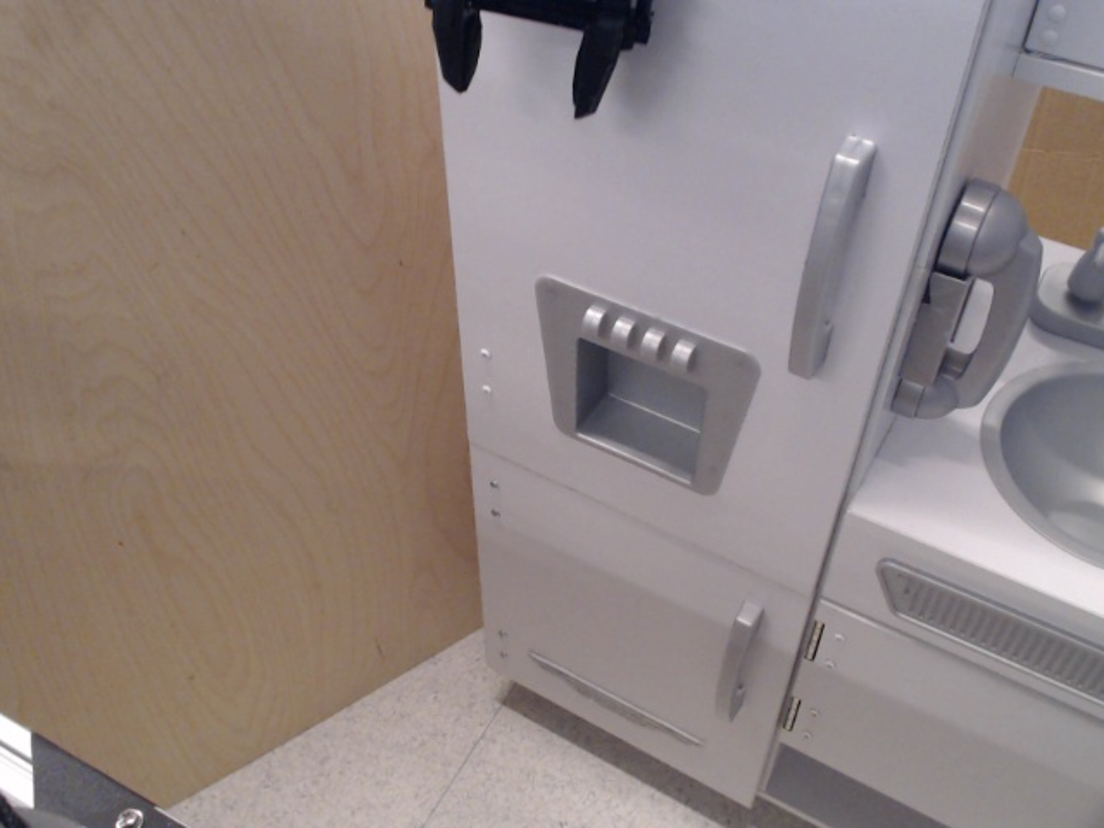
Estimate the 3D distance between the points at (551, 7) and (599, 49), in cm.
2.6
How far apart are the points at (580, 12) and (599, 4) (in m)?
0.010
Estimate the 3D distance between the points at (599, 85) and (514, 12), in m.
0.046
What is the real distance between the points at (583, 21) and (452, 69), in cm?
6.4
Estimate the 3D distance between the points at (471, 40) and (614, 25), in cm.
7.4
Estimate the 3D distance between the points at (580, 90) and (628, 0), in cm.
4.3
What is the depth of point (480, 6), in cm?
44.1
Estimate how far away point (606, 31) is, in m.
0.425
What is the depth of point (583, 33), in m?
0.431
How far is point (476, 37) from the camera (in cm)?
47.2
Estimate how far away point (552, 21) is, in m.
0.438
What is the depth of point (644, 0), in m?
0.422
